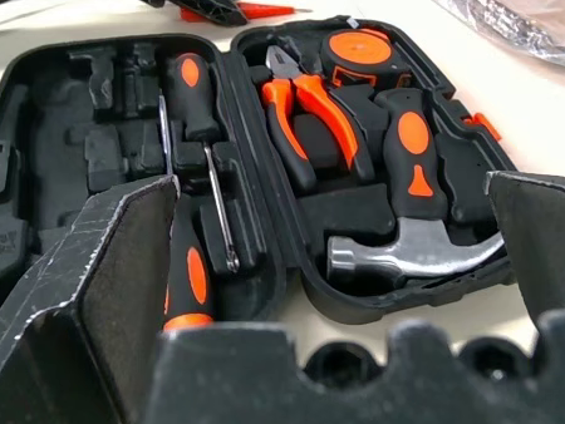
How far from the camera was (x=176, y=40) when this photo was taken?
35.5 centimetres

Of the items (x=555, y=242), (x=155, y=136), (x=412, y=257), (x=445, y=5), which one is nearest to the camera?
(x=555, y=242)

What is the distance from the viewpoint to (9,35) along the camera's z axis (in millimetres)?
396

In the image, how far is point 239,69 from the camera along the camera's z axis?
0.334m

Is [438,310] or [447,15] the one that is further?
[447,15]

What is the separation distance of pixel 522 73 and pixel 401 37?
0.134 metres

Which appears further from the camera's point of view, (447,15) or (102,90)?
(447,15)

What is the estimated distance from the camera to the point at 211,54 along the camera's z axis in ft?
1.151

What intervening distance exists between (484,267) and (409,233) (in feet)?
0.132

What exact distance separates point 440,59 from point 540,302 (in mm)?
396

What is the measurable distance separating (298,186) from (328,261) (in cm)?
4.9

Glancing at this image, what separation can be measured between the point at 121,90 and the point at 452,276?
24.0 cm

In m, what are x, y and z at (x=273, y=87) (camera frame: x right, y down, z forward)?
(-0.006, -0.082, 0.322)

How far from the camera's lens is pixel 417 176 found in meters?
0.277

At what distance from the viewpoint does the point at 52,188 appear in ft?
0.941

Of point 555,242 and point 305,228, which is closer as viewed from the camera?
point 555,242

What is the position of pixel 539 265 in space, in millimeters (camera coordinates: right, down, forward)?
(43, 9, 82)

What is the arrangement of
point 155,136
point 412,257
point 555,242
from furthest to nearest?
point 155,136
point 412,257
point 555,242

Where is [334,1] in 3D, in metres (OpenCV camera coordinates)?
(0.053, -0.215, 0.490)

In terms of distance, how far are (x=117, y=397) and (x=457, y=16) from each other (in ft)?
1.609

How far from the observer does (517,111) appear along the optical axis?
392 millimetres

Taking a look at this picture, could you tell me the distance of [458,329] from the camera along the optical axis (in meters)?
0.253

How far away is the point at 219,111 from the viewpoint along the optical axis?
1.030 ft
